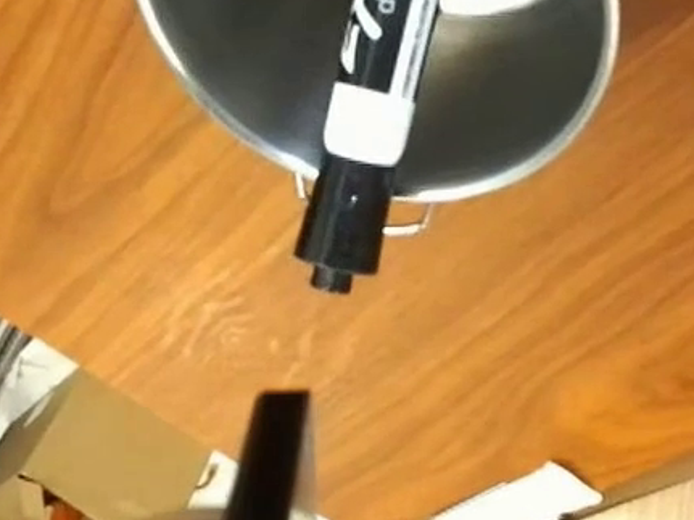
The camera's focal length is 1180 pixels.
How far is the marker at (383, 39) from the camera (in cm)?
23.9
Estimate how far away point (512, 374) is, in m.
0.397
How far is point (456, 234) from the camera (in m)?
0.358
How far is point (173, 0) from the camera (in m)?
0.244
